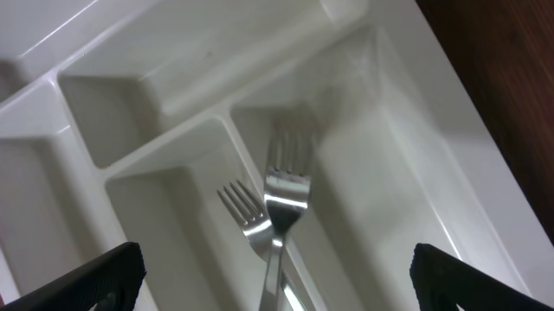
Q: What's the approach-axis offset to the fork at (x=245, y=206) from the fingertips?
A: 0.109 m forward.
Q: The fork at (x=245, y=206) is on the left or the right of the end effector?
A: Looks like left.
